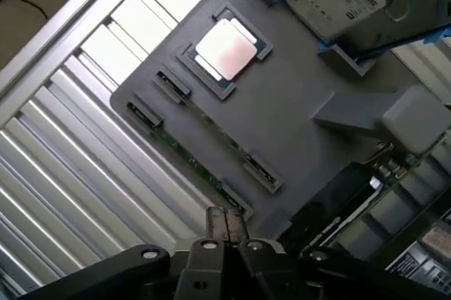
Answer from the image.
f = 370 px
> If a banner gradually covered the image from the top down, which of the ram or the square processor chip at (225, 48) would be hidden first?
the square processor chip
> With a dark bar growing down from the image's top, would the ram stay uncovered longer than the square processor chip at (225, 48)?
yes
